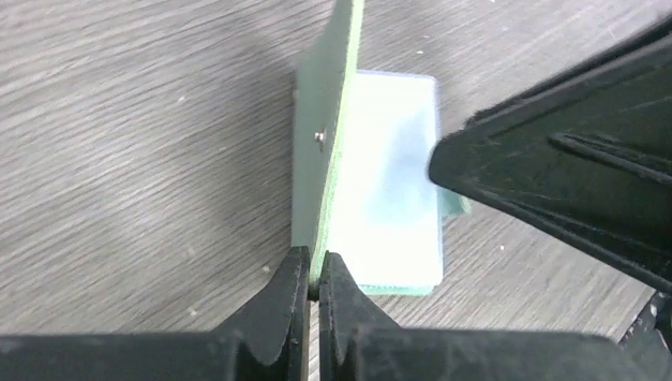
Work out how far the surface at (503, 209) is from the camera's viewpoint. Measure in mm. 138 mm
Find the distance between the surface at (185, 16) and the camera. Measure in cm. 19.7 cm
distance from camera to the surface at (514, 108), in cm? 13.0 cm
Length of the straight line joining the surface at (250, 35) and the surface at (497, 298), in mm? 191 mm
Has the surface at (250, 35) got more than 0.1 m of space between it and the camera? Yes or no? Yes
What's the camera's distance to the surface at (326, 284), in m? 0.113 m
